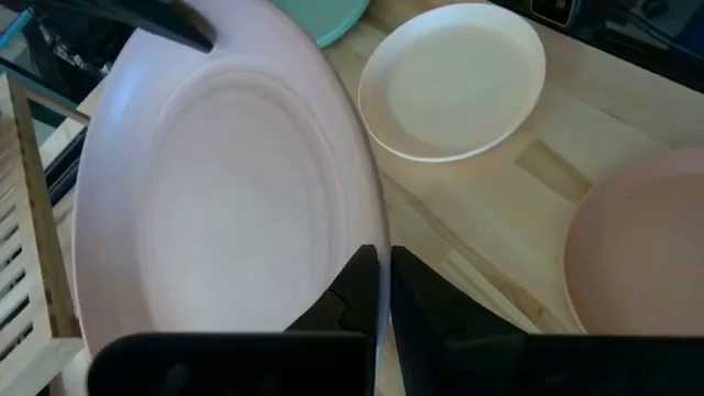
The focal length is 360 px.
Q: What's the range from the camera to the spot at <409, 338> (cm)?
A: Its depth is about 8 cm.
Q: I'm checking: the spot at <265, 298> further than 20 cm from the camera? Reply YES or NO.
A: NO.
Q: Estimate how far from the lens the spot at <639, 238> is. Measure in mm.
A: 269 mm, roughly.
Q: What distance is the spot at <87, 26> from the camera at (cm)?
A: Maybe 49 cm.
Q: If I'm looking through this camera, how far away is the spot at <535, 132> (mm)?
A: That's 329 mm.
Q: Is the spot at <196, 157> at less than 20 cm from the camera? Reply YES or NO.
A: YES.
